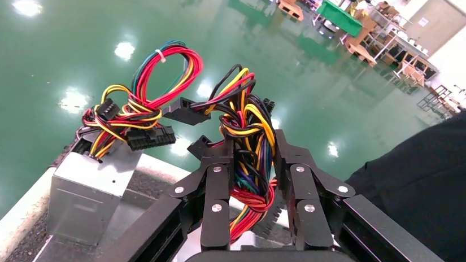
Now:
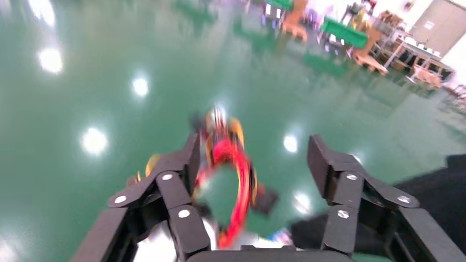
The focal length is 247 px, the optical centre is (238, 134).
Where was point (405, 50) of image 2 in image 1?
[396, 44]
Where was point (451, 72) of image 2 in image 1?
[435, 72]
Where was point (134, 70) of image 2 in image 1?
[120, 33]
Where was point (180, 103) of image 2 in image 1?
[166, 69]
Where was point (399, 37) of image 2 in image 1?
[393, 30]
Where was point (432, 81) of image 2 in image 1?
[417, 78]
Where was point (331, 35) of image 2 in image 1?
[327, 19]
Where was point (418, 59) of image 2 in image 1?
[407, 55]
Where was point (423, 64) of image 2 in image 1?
[411, 61]
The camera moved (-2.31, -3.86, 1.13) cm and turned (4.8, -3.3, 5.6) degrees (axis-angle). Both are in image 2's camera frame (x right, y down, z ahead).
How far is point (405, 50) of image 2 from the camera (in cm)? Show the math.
In image 1: (396, 44)
Lens distortion: small
Corrected for the turn = (396, 44) rotated by (-4.8, 3.3, -5.6) degrees = (403, 48)
Shift in x = 403 - 405 = -2 px, too small to triangulate
Estimated depth ≈ 490.4 cm
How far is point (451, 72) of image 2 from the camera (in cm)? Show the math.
In image 1: (435, 72)
Lens distortion: small
Corrected for the turn = (435, 72) rotated by (-4.8, 3.3, -5.6) degrees = (449, 71)
Shift in x = 449 - 451 = -2 px, too small to triangulate
Estimated depth ≈ 504.4 cm
